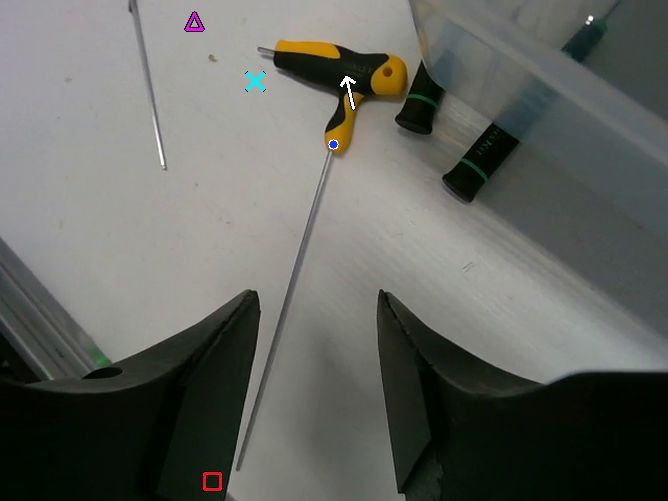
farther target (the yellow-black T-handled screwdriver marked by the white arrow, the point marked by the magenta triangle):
the point marked by the magenta triangle
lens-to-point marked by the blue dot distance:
22cm
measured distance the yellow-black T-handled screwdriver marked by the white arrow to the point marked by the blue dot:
4cm
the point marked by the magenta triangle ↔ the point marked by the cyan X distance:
6cm
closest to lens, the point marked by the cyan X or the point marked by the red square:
the point marked by the red square
